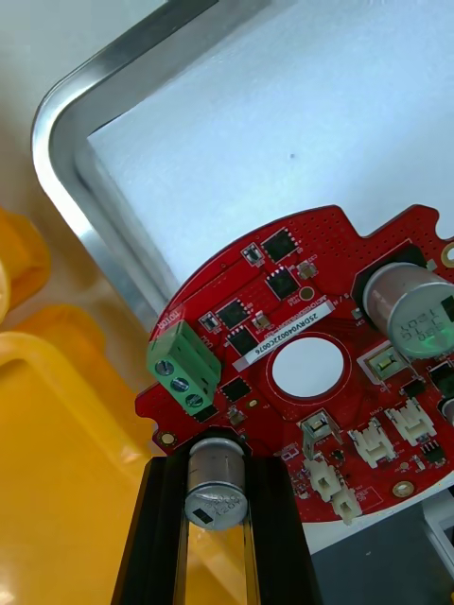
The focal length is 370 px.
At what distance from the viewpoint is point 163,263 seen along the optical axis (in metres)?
0.229

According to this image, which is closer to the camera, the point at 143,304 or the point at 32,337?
the point at 32,337

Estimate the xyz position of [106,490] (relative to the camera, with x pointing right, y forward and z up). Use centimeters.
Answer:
(-8.3, 27.6, -14.7)

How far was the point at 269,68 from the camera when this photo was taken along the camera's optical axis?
0.202 m

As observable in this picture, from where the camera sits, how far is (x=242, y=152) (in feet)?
0.700

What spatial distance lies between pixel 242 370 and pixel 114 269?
4.78 inches

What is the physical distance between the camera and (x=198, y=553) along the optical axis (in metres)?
0.213

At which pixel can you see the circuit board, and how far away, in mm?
[285, 284], 99 mm

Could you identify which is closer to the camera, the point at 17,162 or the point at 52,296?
the point at 17,162

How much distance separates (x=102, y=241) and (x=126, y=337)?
2.85 inches

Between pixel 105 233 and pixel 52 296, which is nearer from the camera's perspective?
pixel 105 233

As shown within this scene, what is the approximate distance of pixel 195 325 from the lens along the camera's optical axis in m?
0.102

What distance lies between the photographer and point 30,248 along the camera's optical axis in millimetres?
216

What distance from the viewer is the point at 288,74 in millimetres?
203

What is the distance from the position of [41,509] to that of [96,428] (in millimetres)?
152

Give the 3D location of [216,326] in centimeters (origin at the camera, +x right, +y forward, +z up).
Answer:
(-0.1, 10.2, -0.9)

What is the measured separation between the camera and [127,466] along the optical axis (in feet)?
0.632

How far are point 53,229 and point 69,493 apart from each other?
196 millimetres
